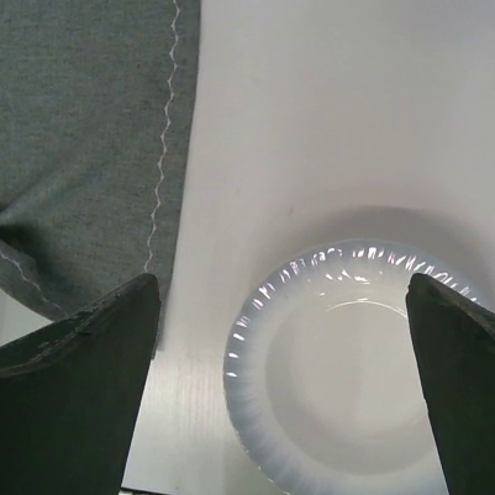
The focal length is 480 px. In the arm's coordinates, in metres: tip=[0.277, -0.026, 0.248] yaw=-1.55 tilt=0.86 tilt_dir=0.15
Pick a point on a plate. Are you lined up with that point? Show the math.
Plate: at (326, 406)
Going straight down, the gripper lands at: (324, 235)
Offset right in the picture ≈ 0.004 m
Offset up in the picture ≈ -0.136 m
Picture right, in the arm's axes = (cos(yaw), sin(yaw)) = (cos(-1.55), sin(-1.55)) = (0.021, -1.000)
Picture up, in the arm's axes = (-sin(yaw), cos(yaw)) = (1.000, 0.021)
Move = offset right * picture right + offset up * picture up = 0.004 * (0.021, -1.000) + (-0.136) * (1.000, 0.021) = (-0.136, -0.007) m
New position = tip + move = (0.277, -0.026) + (-0.136, -0.007) = (0.141, -0.033) m
Length of the move = sqrt((-0.136)^2 + (-0.007)^2) = 0.136 m
Lined up (within 0.02 m)? 0.136 >= 0.02, so no
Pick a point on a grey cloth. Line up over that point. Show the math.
Grey cloth: at (43, 52)
Going straight down, the gripper lands at: (324, 235)
Offset right in the picture ≈ -0.240 m
Offset up in the picture ≈ 0.154 m
Picture right, in the arm's axes = (cos(yaw), sin(yaw)) = (cos(-1.55), sin(-1.55)) = (0.021, -1.000)
Picture up, in the arm's axes = (-sin(yaw), cos(yaw)) = (1.000, 0.021)
Move = offset right * picture right + offset up * picture up = -0.240 * (0.021, -1.000) + 0.154 * (1.000, 0.021) = (0.149, 0.243) m
New position = tip + move = (0.277, -0.026) + (0.149, 0.243) = (0.426, 0.217) m
Length of the move = sqrt(0.149^2 + 0.243^2) = 0.285 m
Lined up already (within 0.02 m)? 0.285 >= 0.02, so no
